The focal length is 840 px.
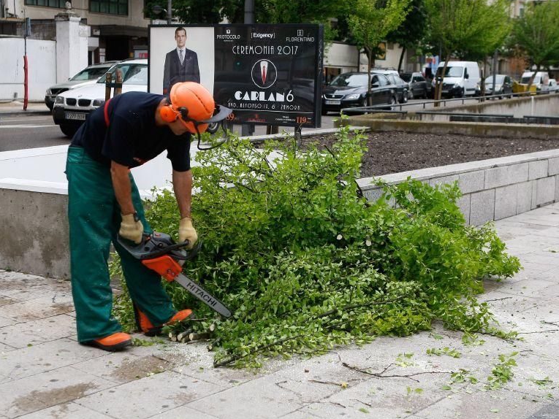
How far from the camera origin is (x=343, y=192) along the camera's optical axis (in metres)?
6.13

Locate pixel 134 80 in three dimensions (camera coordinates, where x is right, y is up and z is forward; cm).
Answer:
(-311, 277, 1805)

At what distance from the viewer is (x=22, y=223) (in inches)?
265

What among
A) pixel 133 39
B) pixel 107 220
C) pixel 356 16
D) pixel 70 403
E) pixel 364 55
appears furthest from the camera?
pixel 364 55

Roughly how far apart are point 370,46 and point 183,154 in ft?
108

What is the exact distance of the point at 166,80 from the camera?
38.7 ft

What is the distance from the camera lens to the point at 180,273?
505 centimetres

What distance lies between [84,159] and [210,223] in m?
1.04

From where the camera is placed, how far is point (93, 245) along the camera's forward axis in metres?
4.92

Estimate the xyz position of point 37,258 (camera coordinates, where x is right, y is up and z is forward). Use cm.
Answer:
(-192, -39, 667)

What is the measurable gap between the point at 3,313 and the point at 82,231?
1191mm

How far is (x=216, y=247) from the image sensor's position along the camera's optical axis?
5510 millimetres

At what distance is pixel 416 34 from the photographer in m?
53.4

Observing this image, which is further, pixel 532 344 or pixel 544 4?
pixel 544 4

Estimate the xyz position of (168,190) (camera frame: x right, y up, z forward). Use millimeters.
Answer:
(-790, 138, 5979)

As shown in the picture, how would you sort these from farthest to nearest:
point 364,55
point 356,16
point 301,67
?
point 364,55 → point 356,16 → point 301,67

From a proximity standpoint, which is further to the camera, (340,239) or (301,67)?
(301,67)

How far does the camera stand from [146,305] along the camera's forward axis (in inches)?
204

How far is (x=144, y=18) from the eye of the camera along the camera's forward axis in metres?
40.9

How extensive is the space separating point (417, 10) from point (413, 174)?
4488 centimetres

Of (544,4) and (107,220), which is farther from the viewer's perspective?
(544,4)

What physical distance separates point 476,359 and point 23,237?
372cm

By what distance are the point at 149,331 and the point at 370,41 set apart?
3234cm
